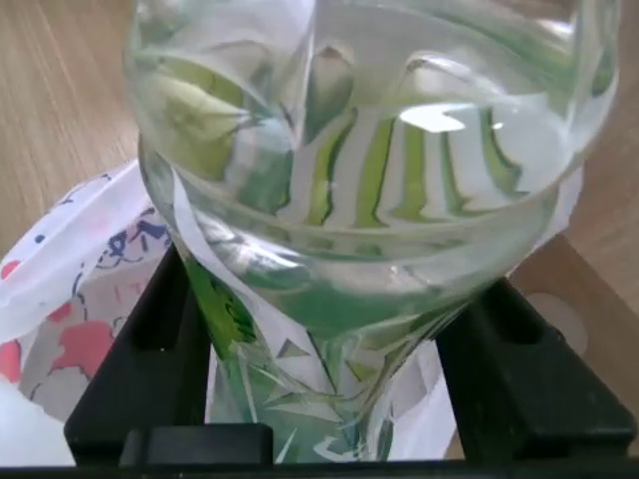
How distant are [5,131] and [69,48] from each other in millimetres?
125

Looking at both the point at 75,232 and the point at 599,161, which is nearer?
the point at 75,232

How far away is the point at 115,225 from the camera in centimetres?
19.2

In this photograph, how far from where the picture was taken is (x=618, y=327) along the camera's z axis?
374 mm

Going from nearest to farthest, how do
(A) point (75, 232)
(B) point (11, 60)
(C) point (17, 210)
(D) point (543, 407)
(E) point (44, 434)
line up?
1. (D) point (543, 407)
2. (E) point (44, 434)
3. (A) point (75, 232)
4. (C) point (17, 210)
5. (B) point (11, 60)

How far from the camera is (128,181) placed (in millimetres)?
200

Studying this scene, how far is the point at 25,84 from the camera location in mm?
402

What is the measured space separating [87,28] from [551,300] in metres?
0.533

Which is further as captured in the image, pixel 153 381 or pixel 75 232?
pixel 75 232

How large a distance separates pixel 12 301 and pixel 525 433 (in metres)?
0.186

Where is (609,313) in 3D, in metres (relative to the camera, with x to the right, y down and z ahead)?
(0.235, 0.060, 0.380)

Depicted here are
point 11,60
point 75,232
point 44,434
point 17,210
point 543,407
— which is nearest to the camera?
point 543,407

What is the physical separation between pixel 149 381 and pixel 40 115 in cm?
41.5

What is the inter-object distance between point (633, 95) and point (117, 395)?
37.4 cm

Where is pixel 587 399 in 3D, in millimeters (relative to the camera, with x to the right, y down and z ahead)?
(42, 25, 73)

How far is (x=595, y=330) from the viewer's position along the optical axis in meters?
0.371

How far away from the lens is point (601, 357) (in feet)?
1.173

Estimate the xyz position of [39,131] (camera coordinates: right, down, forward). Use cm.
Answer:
(-25.6, -9.9, 37.6)

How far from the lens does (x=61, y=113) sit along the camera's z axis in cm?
39.0

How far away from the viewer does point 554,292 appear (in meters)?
0.385

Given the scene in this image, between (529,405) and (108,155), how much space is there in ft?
1.277

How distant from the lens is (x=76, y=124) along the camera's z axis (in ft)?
1.268
